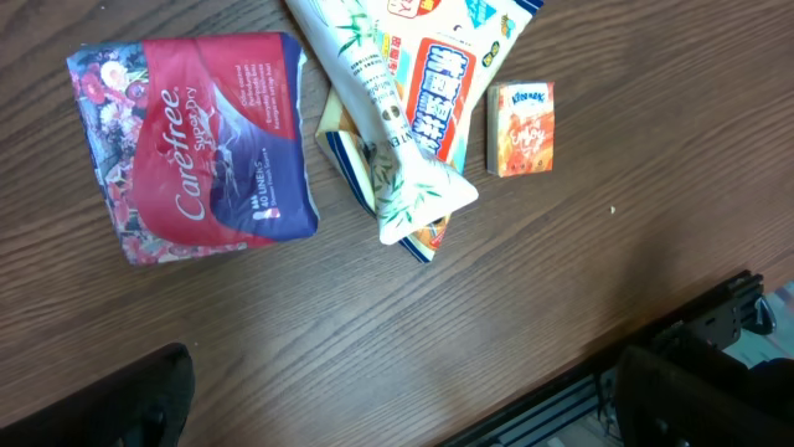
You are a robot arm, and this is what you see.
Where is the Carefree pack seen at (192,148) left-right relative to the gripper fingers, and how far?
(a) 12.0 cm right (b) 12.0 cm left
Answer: (b) 12.0 cm left
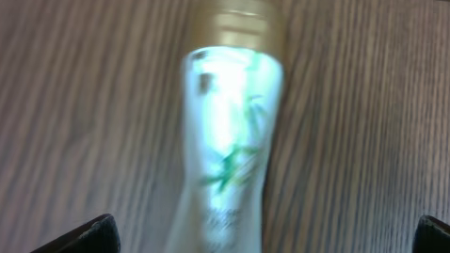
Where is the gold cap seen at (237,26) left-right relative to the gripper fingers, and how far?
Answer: 1.2 cm left
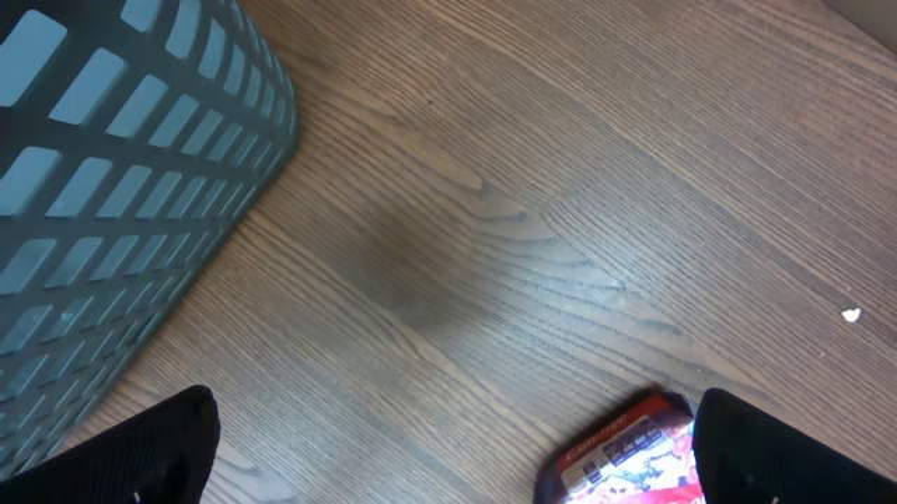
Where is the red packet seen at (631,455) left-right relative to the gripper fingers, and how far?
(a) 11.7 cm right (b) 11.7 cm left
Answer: (a) 11.7 cm right
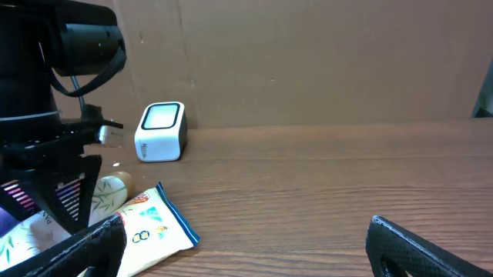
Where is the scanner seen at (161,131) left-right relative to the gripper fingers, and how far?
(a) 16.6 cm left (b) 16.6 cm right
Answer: (a) 16.6 cm left
